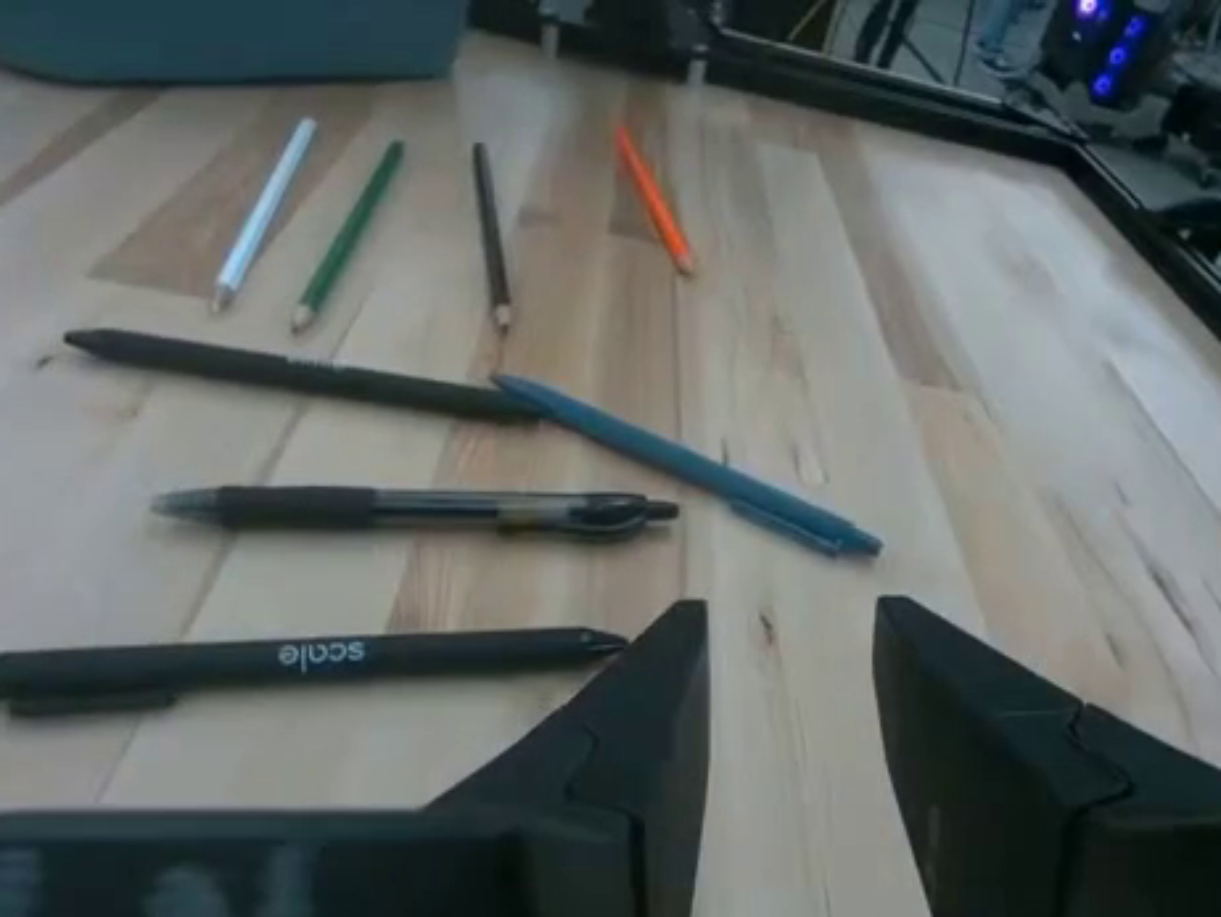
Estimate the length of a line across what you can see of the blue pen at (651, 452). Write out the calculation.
Real size ≈ 14.3 cm
Edge pixels: (492, 380), (874, 554)
Apparent size = sqrt((874 - 492)^2 + (554 - 380)^2) = 420 px
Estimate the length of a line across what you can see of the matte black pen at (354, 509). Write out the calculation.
Real size ≈ 14.3 cm
Edge pixels: (151, 506), (675, 516)
Apparent size = sqrt((675 - 151)^2 + (516 - 506)^2) = 524 px
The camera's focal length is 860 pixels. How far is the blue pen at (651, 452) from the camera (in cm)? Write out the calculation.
Depth = focal length * real size / apparent size = 860 * 14.3 / 420 = 29.3 cm
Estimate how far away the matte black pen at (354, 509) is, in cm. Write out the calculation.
Depth = focal length * real size / apparent size = 860 * 14.3 / 524 = 23.5 cm
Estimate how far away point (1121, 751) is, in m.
0.065
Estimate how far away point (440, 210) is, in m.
0.392
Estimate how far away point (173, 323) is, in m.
0.286
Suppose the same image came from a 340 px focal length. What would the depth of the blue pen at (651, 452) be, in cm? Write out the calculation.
Depth = focal length * real size / apparent size = 340 * 14.3 / 420 = 11.6 cm
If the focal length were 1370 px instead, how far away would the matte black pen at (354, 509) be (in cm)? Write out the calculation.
Depth = focal length * real size / apparent size = 1370 * 14.3 / 524 = 37.4 cm
